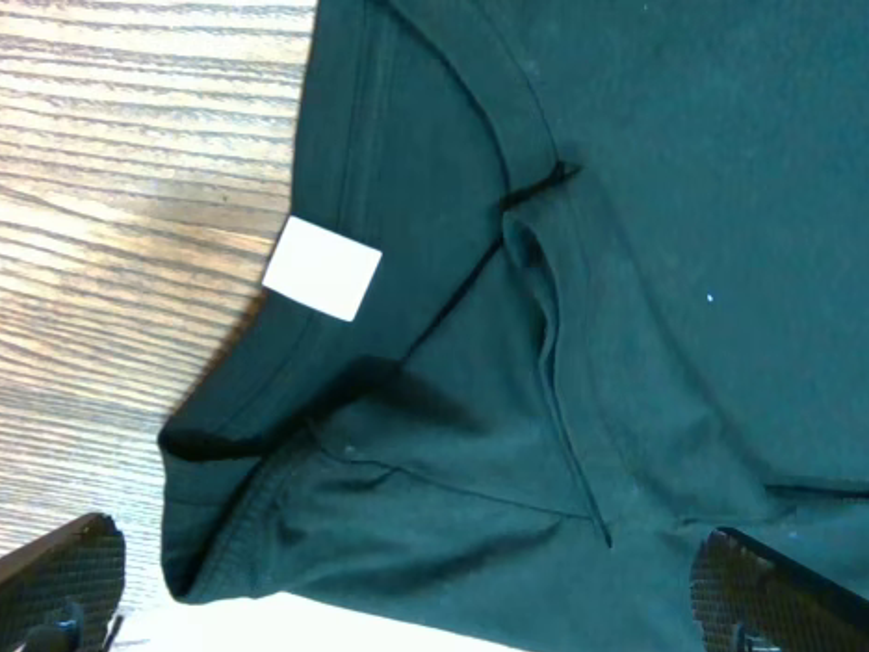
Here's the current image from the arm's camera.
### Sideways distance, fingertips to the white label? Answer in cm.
left 3.2

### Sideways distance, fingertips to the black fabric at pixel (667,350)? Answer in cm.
right 10.1

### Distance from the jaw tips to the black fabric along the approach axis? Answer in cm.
14.0

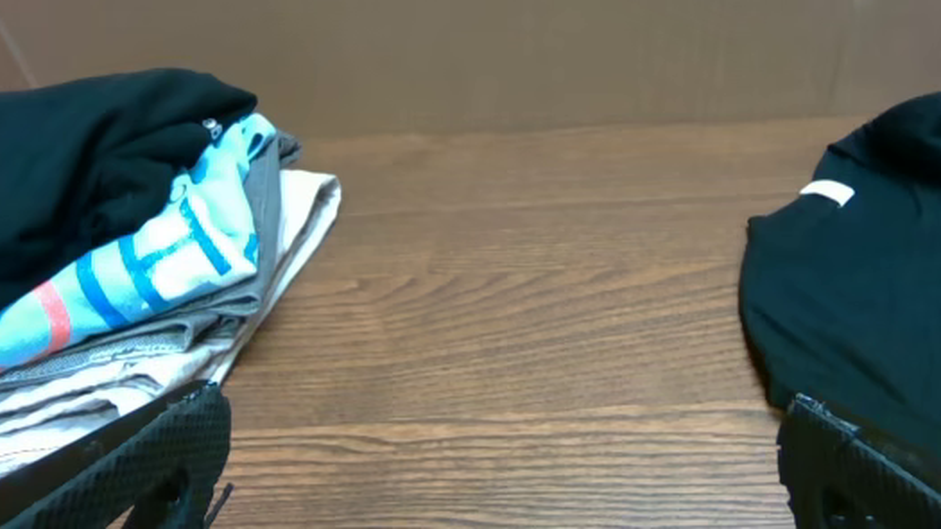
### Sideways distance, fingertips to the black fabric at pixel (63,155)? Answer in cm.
left 24.6

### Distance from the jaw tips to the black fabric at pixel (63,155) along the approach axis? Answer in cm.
22.6

